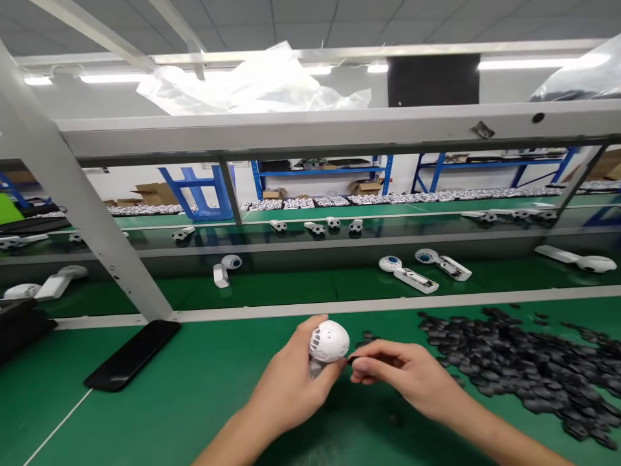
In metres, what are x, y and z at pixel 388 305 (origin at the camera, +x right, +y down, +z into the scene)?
(0.191, 0.235, 0.498)

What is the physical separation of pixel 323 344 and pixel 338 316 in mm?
217

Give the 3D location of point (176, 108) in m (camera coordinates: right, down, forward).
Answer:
(-0.201, -0.247, 0.296)

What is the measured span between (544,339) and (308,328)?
18.85 inches

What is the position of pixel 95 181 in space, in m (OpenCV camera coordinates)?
(-3.365, -1.060, 3.023)

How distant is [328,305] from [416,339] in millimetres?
197

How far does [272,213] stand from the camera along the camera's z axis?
90.60 inches

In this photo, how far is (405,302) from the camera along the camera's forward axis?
0.507 metres

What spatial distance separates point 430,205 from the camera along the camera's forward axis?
93.99 inches

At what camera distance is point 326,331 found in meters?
0.274

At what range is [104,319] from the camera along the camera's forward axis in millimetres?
472

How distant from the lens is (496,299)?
1.678 feet

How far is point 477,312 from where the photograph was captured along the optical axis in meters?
0.469

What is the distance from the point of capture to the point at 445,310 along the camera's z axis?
0.478m

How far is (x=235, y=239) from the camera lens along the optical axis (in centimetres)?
134.7

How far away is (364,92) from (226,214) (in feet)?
3.520
